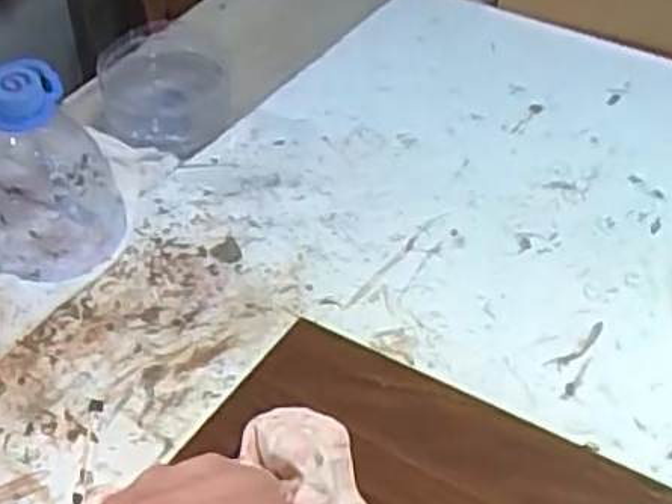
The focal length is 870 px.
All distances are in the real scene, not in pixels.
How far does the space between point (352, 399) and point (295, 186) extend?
25.3 cm

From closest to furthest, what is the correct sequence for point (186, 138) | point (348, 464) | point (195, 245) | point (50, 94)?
1. point (348, 464)
2. point (50, 94)
3. point (195, 245)
4. point (186, 138)

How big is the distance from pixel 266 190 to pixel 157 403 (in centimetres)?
20.9

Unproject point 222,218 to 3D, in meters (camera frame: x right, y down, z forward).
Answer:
(-0.085, -0.025, 0.648)

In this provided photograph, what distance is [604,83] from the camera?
2.499 ft

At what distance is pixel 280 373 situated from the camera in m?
0.467

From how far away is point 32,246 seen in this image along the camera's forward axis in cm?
60.2

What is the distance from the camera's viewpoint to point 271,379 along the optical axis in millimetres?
465

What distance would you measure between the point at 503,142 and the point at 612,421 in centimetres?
27.3

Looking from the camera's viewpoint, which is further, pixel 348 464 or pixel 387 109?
pixel 387 109

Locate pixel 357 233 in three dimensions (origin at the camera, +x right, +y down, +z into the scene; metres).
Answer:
(0.014, -0.013, 0.629)

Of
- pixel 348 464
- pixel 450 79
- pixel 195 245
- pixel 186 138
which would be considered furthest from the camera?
pixel 450 79

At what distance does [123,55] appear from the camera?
2.412 ft

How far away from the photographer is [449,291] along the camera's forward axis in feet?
1.956

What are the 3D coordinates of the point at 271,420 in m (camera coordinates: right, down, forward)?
(-0.031, 0.080, 0.407)

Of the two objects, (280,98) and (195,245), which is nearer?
(195,245)

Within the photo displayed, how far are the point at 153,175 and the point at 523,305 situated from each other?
0.299m

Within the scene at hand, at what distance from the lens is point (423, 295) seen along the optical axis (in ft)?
1.941

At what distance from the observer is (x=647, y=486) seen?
41.7cm

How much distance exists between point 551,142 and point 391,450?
36.8 cm

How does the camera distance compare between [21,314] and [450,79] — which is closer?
[21,314]

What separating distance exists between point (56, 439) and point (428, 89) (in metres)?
0.432

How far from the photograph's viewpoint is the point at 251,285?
0.593 meters
